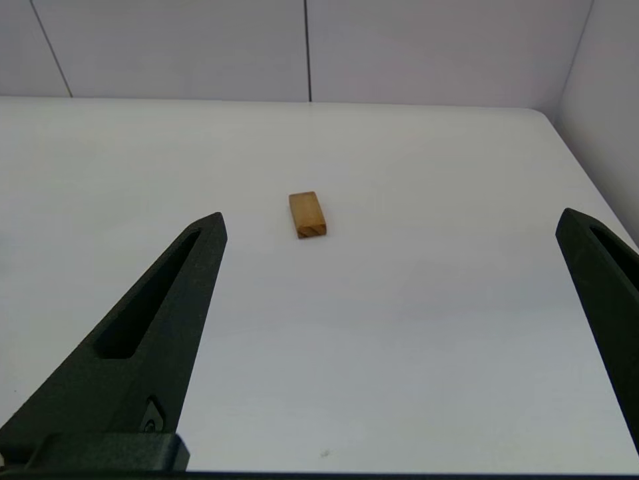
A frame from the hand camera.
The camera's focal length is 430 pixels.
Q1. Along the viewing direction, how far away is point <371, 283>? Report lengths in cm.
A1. 37.0 centimetres

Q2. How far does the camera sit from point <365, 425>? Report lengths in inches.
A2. 10.8 inches

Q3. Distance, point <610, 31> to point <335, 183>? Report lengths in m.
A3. 0.389 metres

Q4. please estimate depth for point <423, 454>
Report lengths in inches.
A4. 10.1 inches

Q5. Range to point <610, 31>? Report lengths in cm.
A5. 50.1 centimetres

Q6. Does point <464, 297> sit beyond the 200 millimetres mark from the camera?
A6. yes

